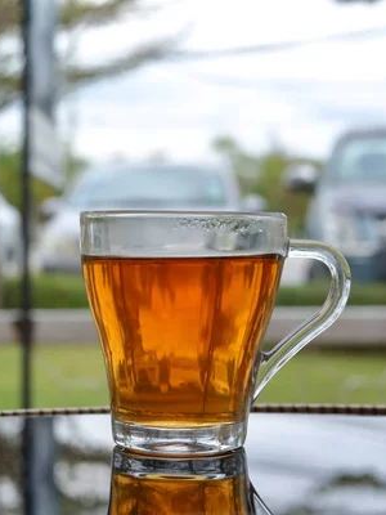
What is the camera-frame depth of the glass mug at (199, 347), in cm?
42.9
